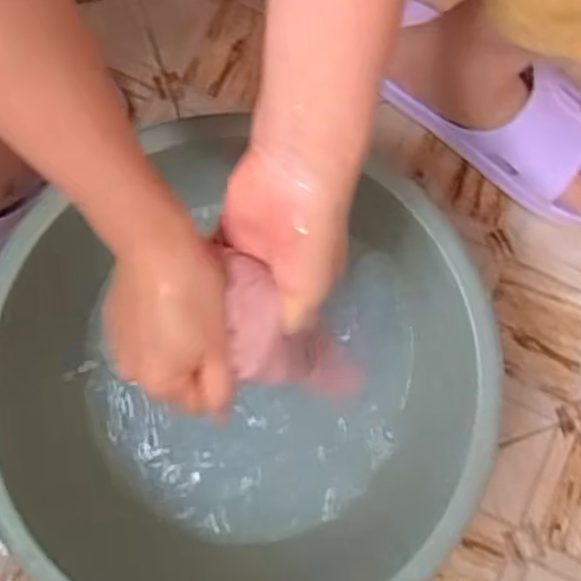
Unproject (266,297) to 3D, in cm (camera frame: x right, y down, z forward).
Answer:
(-1.3, 0.3, 40.4)

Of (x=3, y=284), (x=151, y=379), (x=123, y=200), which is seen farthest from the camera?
(x=3, y=284)

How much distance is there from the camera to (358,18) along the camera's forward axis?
1.051 feet

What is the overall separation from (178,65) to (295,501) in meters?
0.37

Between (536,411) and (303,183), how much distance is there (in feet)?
1.15

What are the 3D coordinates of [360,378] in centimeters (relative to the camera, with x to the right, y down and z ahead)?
(5.4, 6.6, 58.5)

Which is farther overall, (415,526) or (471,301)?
(415,526)

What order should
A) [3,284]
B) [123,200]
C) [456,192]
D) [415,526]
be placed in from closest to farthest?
[123,200], [3,284], [415,526], [456,192]

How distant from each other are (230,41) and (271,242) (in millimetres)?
310

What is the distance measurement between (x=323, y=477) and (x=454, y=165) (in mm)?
276

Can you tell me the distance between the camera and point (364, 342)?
1.909ft

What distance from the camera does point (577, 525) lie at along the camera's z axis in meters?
0.61

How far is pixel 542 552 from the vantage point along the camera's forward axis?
607 mm

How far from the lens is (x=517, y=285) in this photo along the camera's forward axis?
2.030ft

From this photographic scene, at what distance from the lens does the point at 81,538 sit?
1.629 feet

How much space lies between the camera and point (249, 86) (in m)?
0.62

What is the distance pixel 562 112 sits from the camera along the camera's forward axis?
56.4 cm

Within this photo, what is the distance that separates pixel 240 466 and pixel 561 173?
1.105 feet

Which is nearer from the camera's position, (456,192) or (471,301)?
(471,301)

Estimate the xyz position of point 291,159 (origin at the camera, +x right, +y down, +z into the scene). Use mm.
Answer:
(1, -65, 360)

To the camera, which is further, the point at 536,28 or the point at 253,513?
the point at 253,513

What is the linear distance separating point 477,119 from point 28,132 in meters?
0.34

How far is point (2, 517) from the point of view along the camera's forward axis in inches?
18.93
